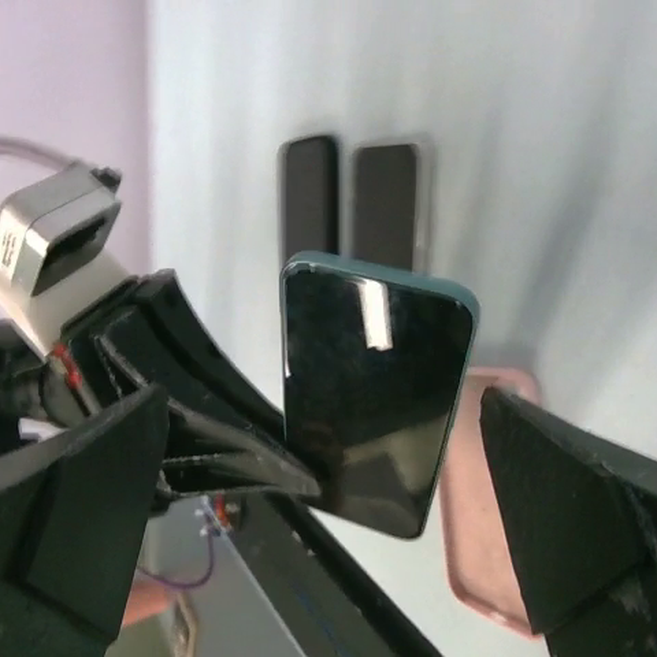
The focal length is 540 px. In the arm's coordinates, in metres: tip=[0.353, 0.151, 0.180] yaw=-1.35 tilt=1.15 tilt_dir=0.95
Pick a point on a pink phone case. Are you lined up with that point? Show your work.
Pink phone case: at (482, 578)
Where the gripper would land if lowered straight down: (476, 365)
Offset right in the picture ~ -0.079 m
Offset up in the picture ~ -0.160 m
Picture right, in the arm's axes = (cos(yaw), sin(yaw)) = (cos(-1.35), sin(-1.35)) = (0.219, -0.976)
Picture up, in the arm's axes = (-sin(yaw), cos(yaw)) = (0.976, 0.219)
Move = offset right * picture right + offset up * picture up = -0.079 * (0.219, -0.976) + (-0.160) * (0.976, 0.219) = (-0.173, 0.042) m
Goal = tip + move = (0.353, 0.151) + (-0.173, 0.042) = (0.180, 0.193) m
Distance to move = sqrt((-0.173)**2 + 0.042**2) = 0.178 m
Lined up (within 0.02 m)? 0.178 >= 0.02, so no
